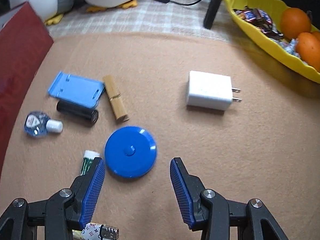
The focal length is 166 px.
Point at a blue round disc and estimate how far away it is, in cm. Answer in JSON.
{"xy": [131, 144], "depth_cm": 15.3}
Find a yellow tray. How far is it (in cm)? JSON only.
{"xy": [257, 4], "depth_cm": 20.4}
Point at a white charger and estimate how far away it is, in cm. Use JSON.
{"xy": [210, 92], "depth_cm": 15.3}
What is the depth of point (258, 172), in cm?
13.5
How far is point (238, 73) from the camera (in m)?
0.184
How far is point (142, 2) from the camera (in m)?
0.278
